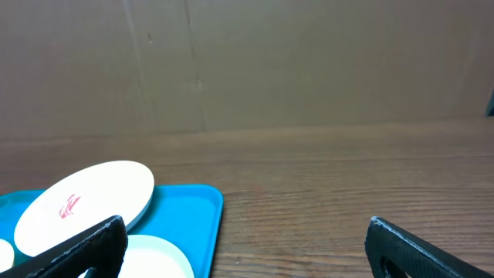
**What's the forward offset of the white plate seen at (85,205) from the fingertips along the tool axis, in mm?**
243 mm.

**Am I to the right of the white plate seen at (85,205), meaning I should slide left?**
Yes.

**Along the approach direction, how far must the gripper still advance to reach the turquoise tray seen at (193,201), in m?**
0.243 m.

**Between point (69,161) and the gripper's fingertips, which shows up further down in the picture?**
The gripper's fingertips.

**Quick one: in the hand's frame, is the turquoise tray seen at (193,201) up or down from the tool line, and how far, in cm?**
Down: 18.3 cm.

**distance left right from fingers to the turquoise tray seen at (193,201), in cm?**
Left: 8.2 cm.

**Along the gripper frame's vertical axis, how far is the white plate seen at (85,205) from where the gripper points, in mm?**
Down: 191 mm.

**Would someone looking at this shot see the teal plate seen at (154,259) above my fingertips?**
No.

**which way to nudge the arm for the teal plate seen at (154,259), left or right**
Left.

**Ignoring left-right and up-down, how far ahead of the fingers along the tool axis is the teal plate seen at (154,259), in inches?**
5.3 in.

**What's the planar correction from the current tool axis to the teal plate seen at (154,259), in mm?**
Left: 107 mm, then down: 181 mm.

